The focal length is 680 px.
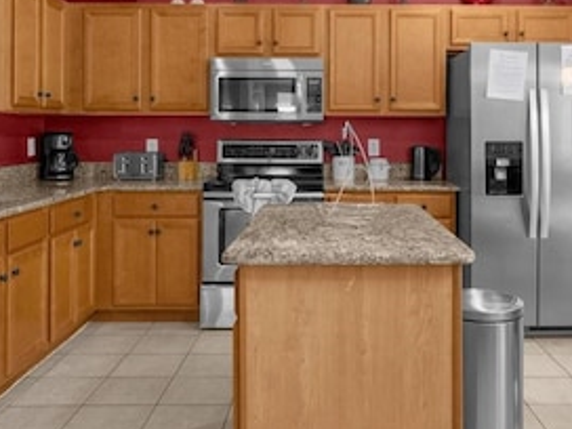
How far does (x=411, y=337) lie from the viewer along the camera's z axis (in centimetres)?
199

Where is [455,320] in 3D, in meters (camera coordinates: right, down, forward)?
(0.49, 0.30, 1.98)

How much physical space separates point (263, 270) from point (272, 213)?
0.75 meters

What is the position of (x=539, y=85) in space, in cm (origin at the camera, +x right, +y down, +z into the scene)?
(156, -80, 402)

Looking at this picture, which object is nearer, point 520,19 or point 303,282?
point 303,282

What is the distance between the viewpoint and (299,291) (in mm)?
1991

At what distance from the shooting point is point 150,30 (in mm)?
4705

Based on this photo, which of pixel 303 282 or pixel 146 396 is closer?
pixel 303 282

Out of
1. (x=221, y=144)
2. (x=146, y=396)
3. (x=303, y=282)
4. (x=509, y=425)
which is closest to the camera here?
(x=303, y=282)

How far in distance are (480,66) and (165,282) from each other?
247 centimetres

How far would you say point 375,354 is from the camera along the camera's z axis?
6.58 feet

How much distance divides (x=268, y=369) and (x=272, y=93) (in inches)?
115

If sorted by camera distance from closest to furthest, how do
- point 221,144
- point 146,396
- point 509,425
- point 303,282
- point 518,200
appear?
point 303,282 → point 509,425 → point 146,396 → point 518,200 → point 221,144

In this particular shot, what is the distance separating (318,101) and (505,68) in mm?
1288

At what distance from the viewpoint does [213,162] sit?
16.7 feet

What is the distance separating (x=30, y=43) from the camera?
412 cm

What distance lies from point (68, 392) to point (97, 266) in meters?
1.18

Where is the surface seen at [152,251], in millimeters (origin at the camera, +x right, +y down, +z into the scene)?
(-869, 223, 4558)

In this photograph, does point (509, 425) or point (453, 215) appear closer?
point (509, 425)

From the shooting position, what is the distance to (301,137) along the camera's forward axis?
5.04 m

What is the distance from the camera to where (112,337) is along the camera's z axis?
441cm

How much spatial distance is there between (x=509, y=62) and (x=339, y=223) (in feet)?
7.20

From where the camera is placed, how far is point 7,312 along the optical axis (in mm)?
3343
